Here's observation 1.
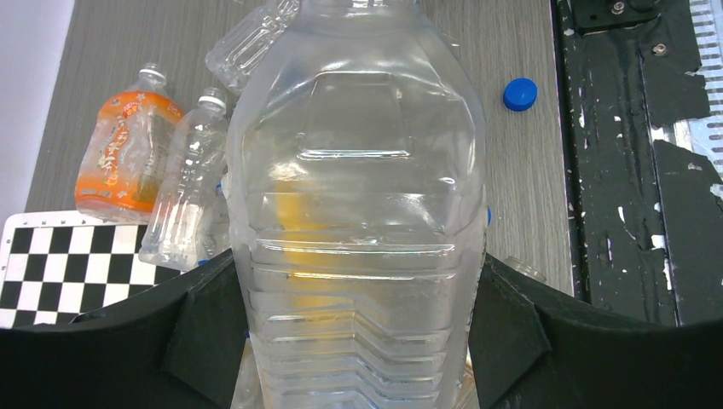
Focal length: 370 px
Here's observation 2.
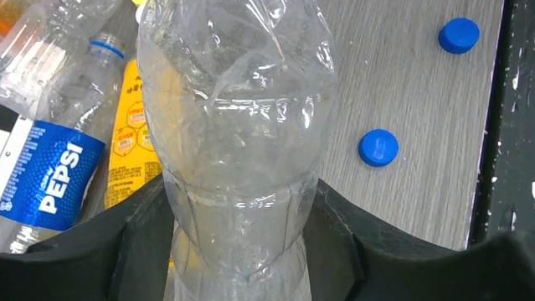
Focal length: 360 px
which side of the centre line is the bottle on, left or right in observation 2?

left

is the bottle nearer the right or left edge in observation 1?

left

